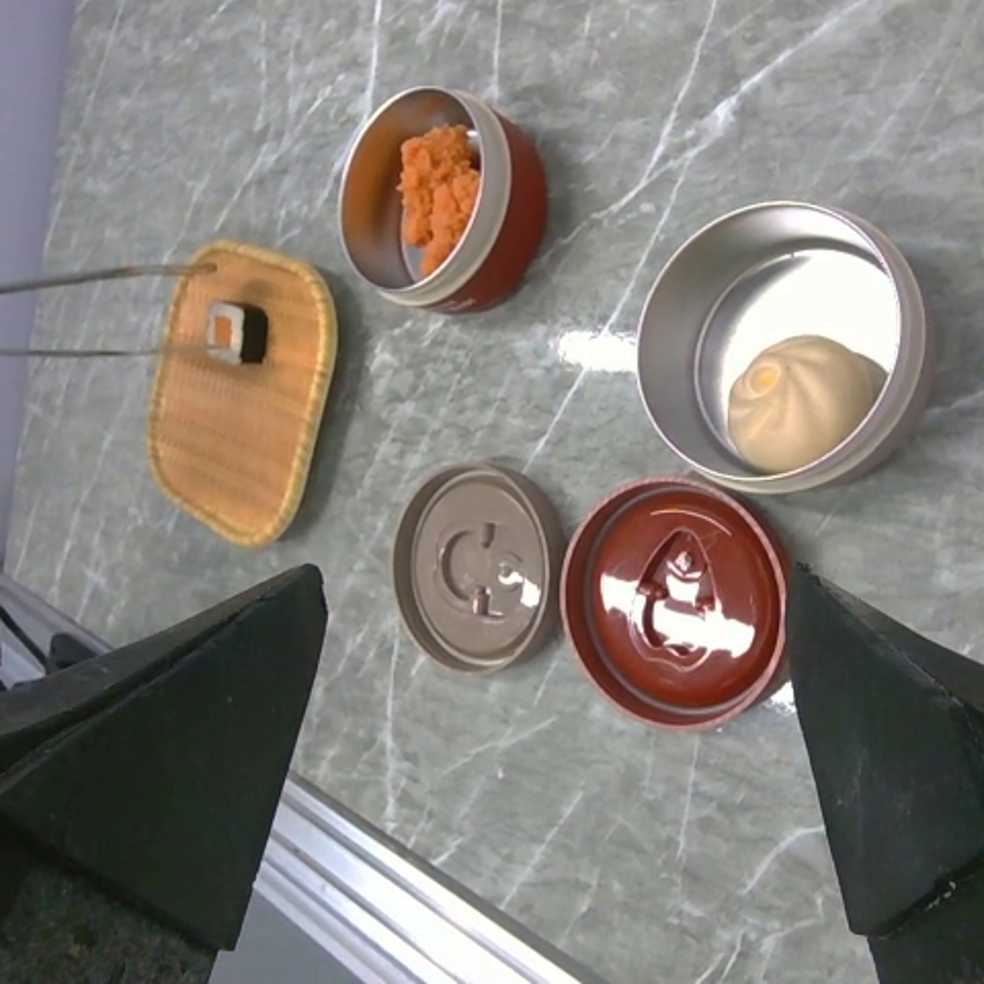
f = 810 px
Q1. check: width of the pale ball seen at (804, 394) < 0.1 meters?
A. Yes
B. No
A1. A

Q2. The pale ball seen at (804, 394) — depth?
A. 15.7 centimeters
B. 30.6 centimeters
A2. B

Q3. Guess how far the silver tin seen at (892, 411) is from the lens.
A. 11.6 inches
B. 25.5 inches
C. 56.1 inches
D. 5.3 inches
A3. A

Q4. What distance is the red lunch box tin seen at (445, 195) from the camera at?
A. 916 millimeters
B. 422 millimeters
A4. B

